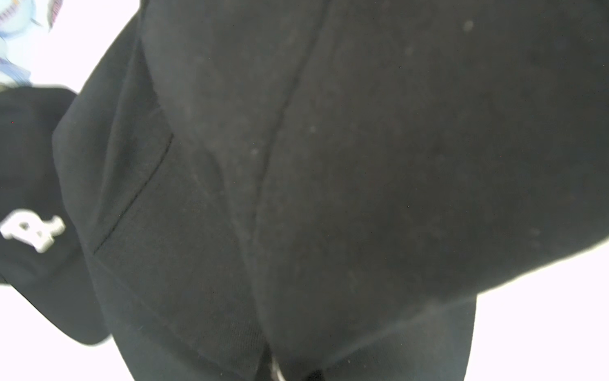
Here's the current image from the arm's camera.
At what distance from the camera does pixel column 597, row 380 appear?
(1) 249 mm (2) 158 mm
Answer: (1)
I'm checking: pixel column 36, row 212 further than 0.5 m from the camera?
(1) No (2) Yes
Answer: (1)
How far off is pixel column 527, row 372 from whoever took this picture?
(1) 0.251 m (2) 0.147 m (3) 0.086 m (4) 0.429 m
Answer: (1)
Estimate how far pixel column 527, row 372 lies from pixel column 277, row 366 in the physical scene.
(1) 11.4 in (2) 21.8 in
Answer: (1)
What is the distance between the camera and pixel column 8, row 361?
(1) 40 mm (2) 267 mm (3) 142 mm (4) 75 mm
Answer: (2)
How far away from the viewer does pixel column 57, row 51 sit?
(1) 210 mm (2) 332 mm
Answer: (2)
